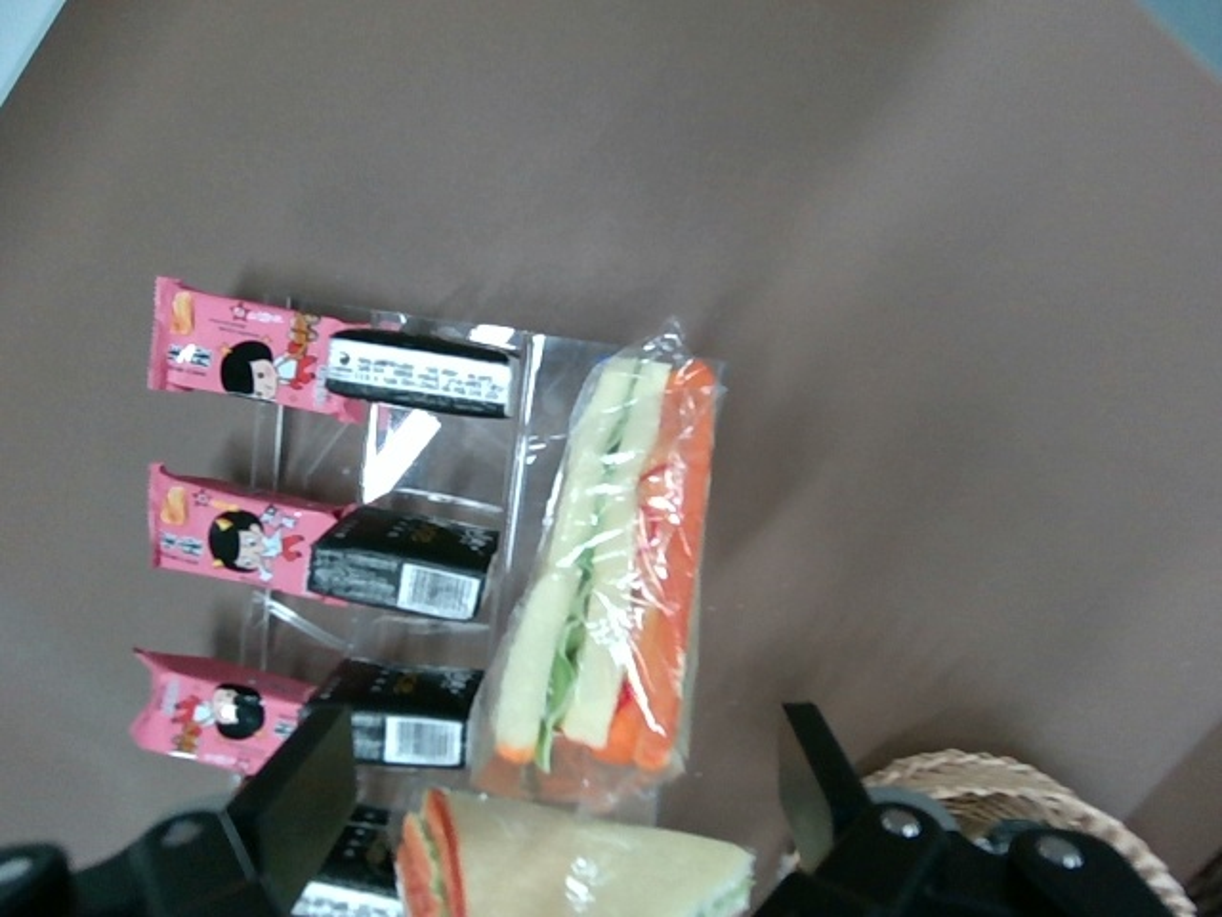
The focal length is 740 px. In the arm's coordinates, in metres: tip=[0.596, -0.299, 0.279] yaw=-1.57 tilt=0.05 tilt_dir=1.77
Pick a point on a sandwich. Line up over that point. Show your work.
Sandwich: pixel (606, 574)
Where the gripper would land: (595, 620)
Error right in the picture ≈ 0.002 m
Error up in the picture ≈ 0.010 m
Picture right, in the arm's axes = (cos(yaw), sin(yaw)) = (cos(-1.57), sin(-1.57)) = (0.001, -1.000)
Picture up, in the arm's axes = (-sin(yaw), cos(yaw)) = (1.000, 0.001)
Move = error right × picture right + error up × picture up = 0.002 × (0.001, -1.000) + 0.010 × (1.000, 0.001) = (0.010, -0.002) m
New position = tip + move = (0.596, -0.299) + (0.010, -0.002) = (0.606, -0.301) m
Length of the move = √(0.010² + (-0.002)²) = 0.010 m
Already lined up (within 0.02 m)? 0.010 < 0.02, so yes
